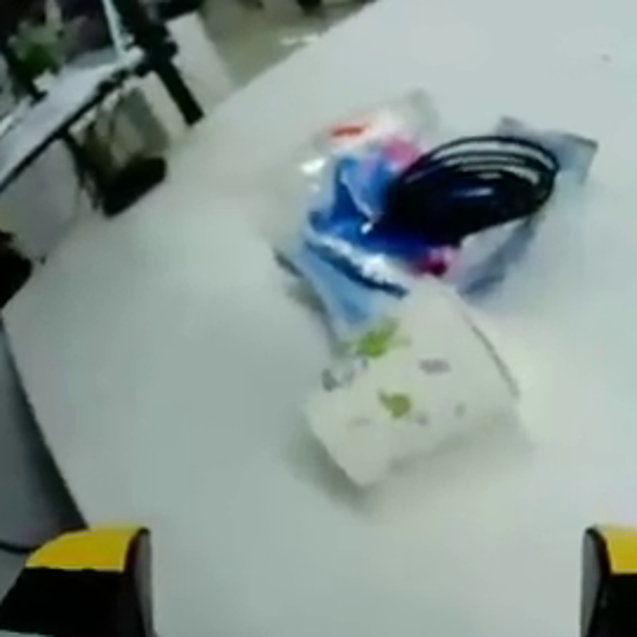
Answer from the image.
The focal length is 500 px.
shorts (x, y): shorts not found
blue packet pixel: (x=374, y=243)
